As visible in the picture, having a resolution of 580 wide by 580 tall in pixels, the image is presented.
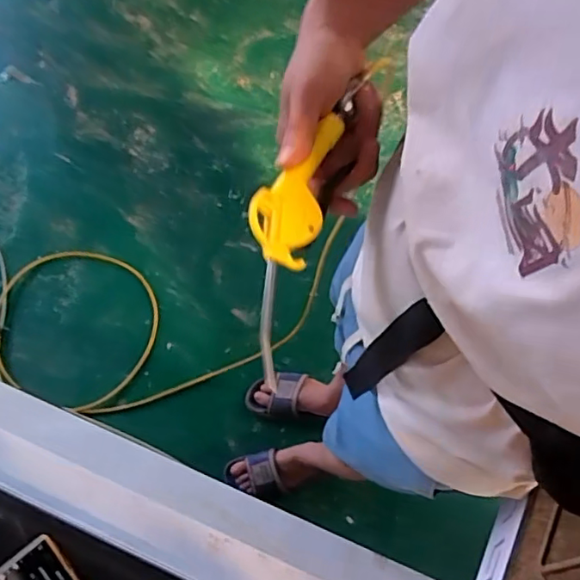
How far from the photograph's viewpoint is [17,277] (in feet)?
5.33

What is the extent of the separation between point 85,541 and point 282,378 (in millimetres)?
937

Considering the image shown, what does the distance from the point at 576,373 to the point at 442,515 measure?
1.12 metres

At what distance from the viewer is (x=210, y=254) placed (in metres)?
1.60

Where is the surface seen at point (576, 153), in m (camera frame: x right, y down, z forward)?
(0.106, -0.049, 0.214)

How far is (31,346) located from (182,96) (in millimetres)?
915

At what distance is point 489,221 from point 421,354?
151 millimetres

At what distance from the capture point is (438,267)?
34.6 cm

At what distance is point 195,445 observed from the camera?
1.38m

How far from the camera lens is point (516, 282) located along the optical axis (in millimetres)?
275

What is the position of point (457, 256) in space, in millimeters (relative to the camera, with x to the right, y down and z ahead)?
(97, -17, 327)

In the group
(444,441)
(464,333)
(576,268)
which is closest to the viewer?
(576,268)

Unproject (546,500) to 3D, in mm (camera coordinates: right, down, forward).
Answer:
(243, 199, 501)

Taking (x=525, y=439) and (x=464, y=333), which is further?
(x=525, y=439)

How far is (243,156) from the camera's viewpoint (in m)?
1.73

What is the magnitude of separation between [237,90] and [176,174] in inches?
13.22

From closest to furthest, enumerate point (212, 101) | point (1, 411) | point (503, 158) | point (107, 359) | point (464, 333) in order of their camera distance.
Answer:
point (503, 158) → point (464, 333) → point (1, 411) → point (107, 359) → point (212, 101)

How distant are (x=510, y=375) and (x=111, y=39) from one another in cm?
202.3

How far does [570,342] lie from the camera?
0.823ft

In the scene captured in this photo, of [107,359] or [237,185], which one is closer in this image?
[107,359]

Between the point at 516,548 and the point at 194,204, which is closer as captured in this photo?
the point at 516,548

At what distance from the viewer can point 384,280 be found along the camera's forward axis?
450 millimetres

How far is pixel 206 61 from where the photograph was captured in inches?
76.93
